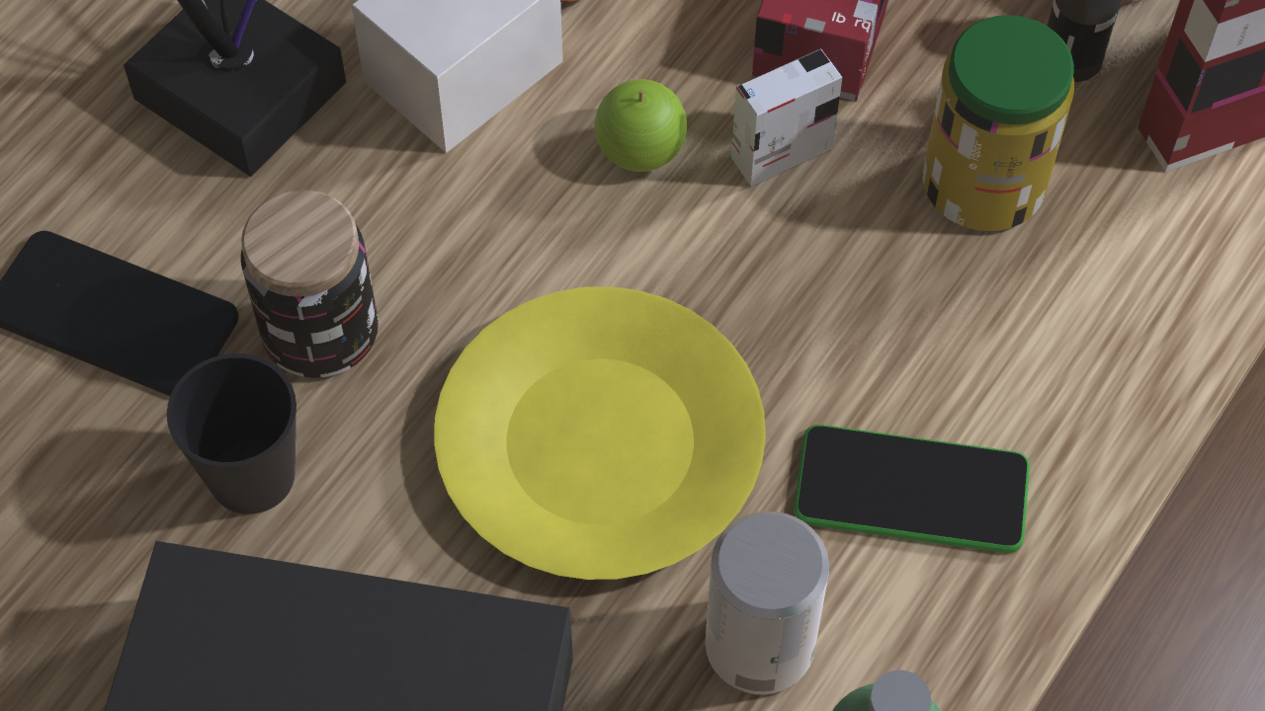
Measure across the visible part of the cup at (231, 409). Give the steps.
Real size ≈ 9.8 cm
Edges: (231, 354), (231, 510)
Apparent size = 510 - 354 = 156 px
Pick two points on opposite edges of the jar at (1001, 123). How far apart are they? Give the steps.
Real size ≈ 8.1 cm
Edges: (935, 109), (1061, 137)
Apparent size = sqrt((1061 - 935)^2 + (137 - 109)^2) = 129 px
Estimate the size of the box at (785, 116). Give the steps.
Real size ≈ 7.8 cm
Edges: (732, 141), (839, 92)
Apparent size = sqrt((839 - 732)^2 + (141 - 92)^2) = 118 px
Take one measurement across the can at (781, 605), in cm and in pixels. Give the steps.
Real size ≈ 6.4 cm
Edges: (709, 592), (821, 613)
Apparent size = sqrt((821 - 709)^2 + (613 - 592)^2) = 114 px
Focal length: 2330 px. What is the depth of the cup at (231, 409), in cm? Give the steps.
Distance = focal length * real size / apparent size = 2330 * 9.8 / 156 = 146.4 cm
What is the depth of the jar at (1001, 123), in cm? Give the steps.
Distance = focal length * real size / apparent size = 2330 * 8.1 / 129 = 146.3 cm
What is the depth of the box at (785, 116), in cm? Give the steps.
Distance = focal length * real size / apparent size = 2330 * 7.8 / 118 = 154.0 cm
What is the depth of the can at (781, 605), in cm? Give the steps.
Distance = focal length * real size / apparent size = 2330 * 6.4 / 114 = 130.8 cm
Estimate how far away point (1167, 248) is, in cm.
154.5
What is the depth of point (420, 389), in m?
1.491
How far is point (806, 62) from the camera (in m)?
1.518
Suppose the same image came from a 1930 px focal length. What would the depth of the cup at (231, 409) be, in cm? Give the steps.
Distance = focal length * real size / apparent size = 1930 * 9.8 / 156 = 121.2 cm
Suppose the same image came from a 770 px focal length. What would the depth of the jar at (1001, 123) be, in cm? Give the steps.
Distance = focal length * real size / apparent size = 770 * 8.1 / 129 = 48.3 cm
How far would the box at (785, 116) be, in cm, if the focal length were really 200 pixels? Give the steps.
Distance = focal length * real size / apparent size = 200 * 7.8 / 118 = 13.2 cm
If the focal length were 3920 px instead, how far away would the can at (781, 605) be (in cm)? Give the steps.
Distance = focal length * real size / apparent size = 3920 * 6.4 / 114 = 220.1 cm
